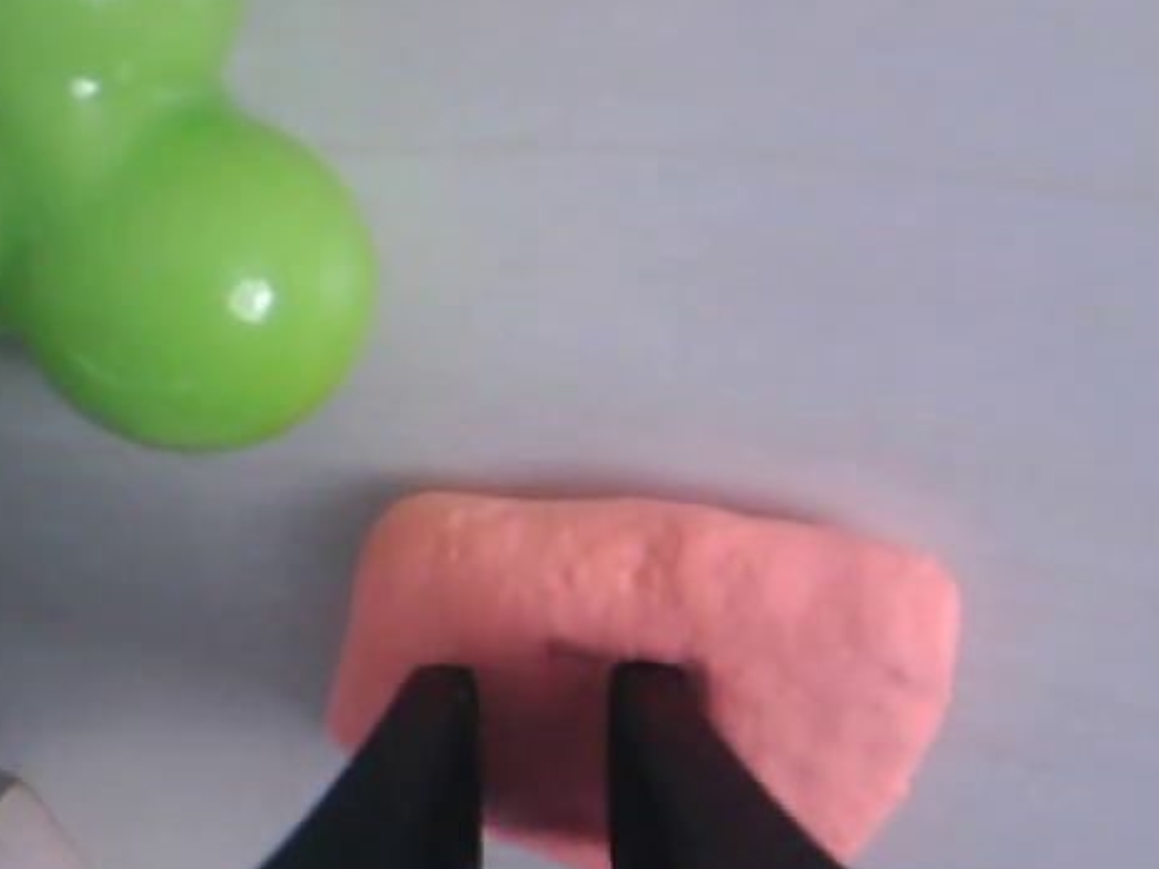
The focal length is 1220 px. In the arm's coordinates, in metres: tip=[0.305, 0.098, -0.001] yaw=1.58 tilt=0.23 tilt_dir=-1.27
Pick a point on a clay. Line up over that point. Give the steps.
Clay: at (763, 616)
Where the gripper would land: (550, 760)
Gap right in the picture ≈ 0.018 m
Gap up in the picture ≈ 0.018 m
Picture right, in the arm's axes = (cos(yaw), sin(yaw)) = (cos(1.58), sin(1.58)) = (-0.009, 1.000)
Picture up, in the arm's axes = (-sin(yaw), cos(yaw)) = (-1.000, -0.009)
Move = gap right × picture right + gap up × picture up = 0.018 × (-0.009, 1.000) + 0.018 × (-1.000, -0.009) = (-0.018, 0.018) m
New position = tip + move = (0.305, 0.098) + (-0.018, 0.018) = (0.287, 0.116) m
Length of the move = √((-0.018)² + 0.018²) = 0.025 m
Lined up to begin with (within 0.02 m)? 0.025 ≥ 0.02, so no
